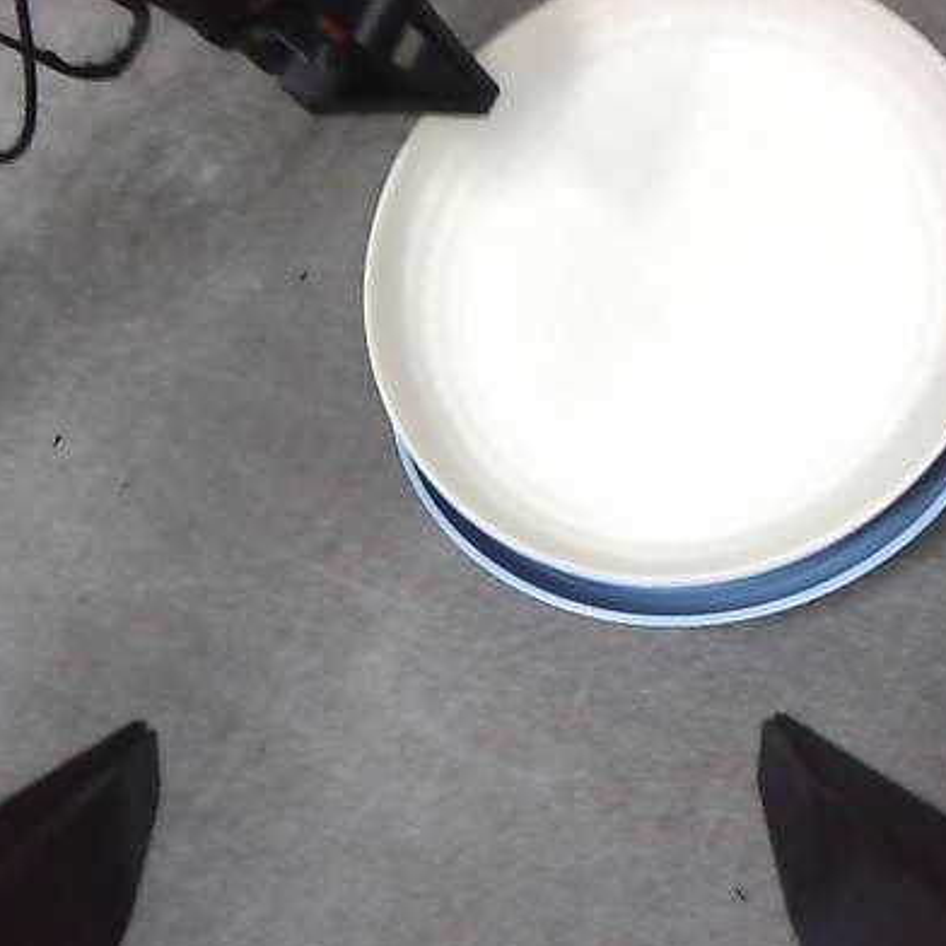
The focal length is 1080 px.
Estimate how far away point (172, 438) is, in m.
0.429
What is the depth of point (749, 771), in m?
0.321
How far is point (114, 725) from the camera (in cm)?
38.8
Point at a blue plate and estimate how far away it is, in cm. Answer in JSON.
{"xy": [742, 599], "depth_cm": 32.7}
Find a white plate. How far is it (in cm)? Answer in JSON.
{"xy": [688, 293], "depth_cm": 36.7}
